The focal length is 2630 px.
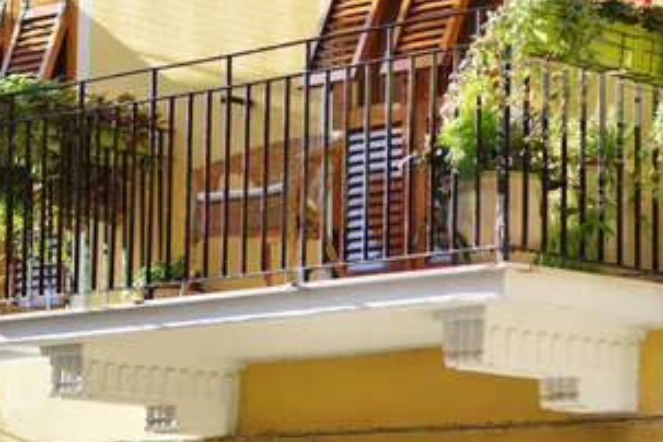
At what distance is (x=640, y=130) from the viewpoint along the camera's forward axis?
32.6ft

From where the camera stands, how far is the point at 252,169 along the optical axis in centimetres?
1140

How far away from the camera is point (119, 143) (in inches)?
452

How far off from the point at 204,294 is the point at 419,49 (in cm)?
138

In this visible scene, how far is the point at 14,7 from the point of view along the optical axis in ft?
41.9

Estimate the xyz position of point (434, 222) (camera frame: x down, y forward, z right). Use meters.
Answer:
(0.00, 10.04, 0.39)

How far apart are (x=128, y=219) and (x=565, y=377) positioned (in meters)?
2.28

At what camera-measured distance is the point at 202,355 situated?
11.3 metres

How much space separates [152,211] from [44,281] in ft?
2.91

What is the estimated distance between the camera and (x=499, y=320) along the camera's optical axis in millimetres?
9476

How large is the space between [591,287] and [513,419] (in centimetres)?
111

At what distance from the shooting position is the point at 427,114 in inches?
421

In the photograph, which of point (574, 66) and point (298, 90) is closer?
point (574, 66)

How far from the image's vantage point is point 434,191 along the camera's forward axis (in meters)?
9.98

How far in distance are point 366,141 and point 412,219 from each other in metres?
0.93

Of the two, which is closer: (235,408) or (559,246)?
(559,246)

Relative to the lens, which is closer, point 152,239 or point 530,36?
point 530,36

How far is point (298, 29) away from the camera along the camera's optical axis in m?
11.5

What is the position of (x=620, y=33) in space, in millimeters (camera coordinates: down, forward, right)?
(-676, 9533, 1044)

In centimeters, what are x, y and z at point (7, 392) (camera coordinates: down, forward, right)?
(82, 1255, -155)

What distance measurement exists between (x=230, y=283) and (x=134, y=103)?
1045mm
